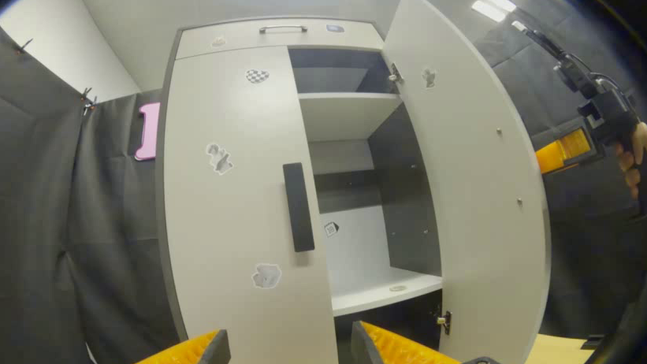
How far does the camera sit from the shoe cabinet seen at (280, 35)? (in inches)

About 20.9 inches from the camera.

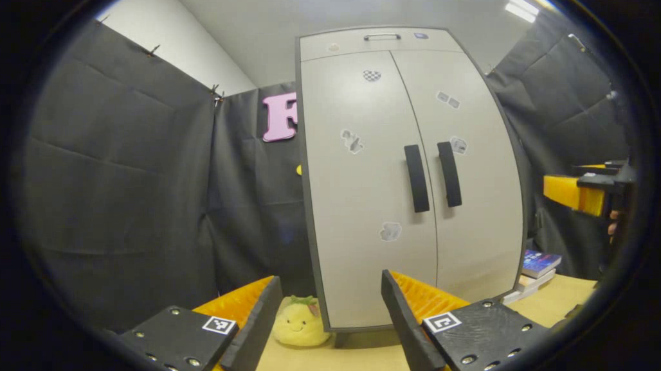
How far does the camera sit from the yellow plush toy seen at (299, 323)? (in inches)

About 20.6 inches from the camera.

